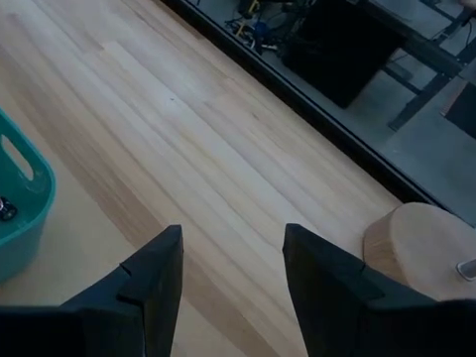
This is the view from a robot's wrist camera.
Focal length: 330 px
Q1. Taking x to grow rightward, would the offset dx = x_centre - x_object for the small battery at pixel (4, 209) be positive or negative?
A1. positive

Q2. From the wrist camera's view, if the gripper slides right, is it moving toward or away from the small battery at pixel (4, 209)?
A2. away from

